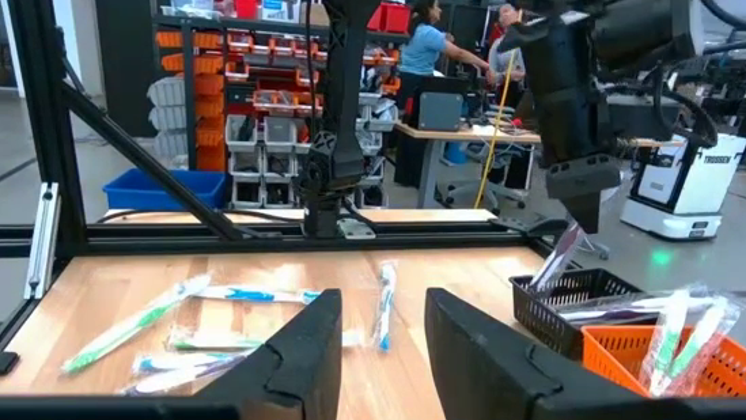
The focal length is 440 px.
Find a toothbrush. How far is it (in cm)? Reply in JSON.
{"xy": [124, 330], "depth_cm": 45.3}
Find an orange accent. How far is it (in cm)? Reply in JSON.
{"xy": [737, 373], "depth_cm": 41.8}
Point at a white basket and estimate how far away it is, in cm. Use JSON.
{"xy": [238, 146], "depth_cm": 220.6}
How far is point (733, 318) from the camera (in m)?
0.444
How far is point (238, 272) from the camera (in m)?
0.604
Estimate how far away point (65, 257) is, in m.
0.602
